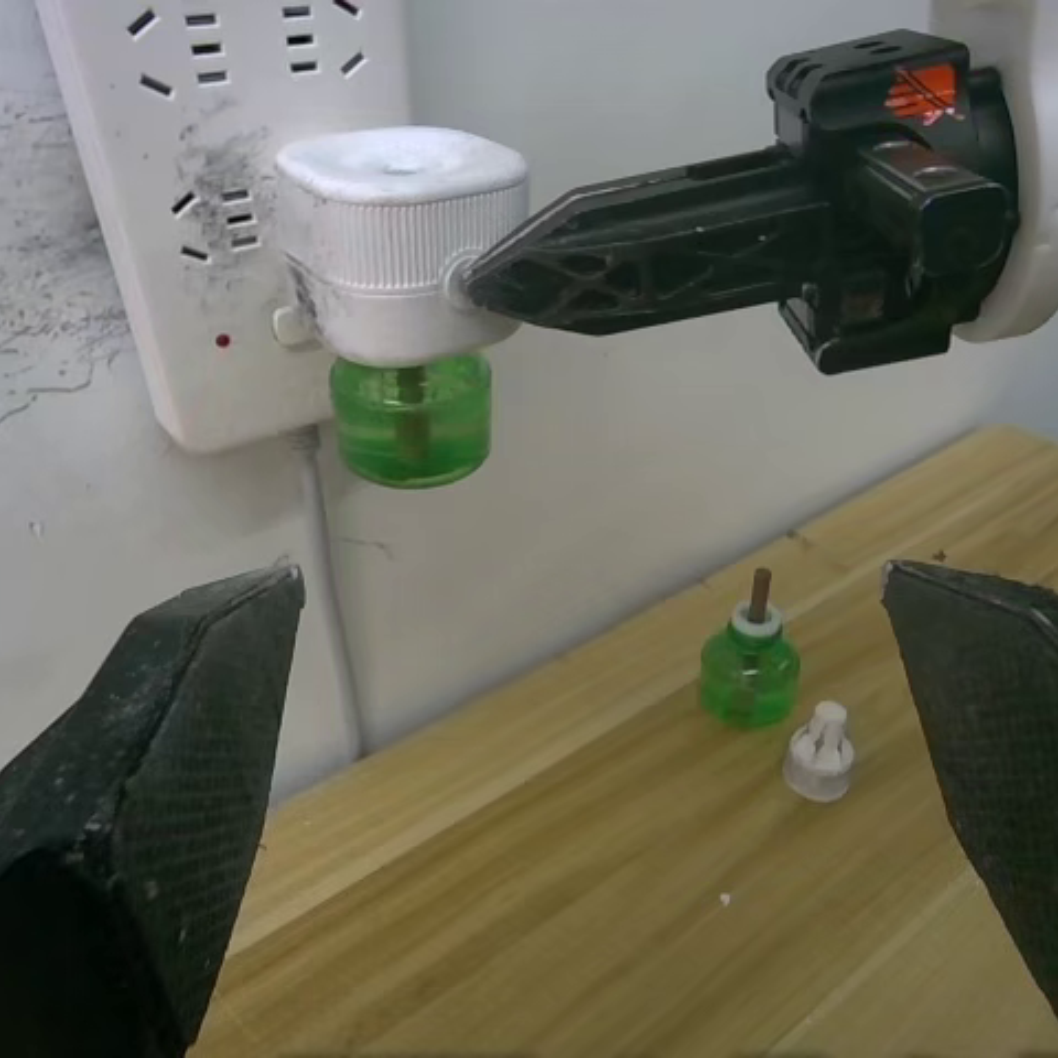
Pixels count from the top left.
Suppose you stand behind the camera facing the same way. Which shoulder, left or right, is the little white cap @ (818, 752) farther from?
left
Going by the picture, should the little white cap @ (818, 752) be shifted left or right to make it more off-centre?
right
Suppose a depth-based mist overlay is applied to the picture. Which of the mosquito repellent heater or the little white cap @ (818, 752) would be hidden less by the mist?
the mosquito repellent heater
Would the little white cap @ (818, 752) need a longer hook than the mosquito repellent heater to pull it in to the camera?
yes
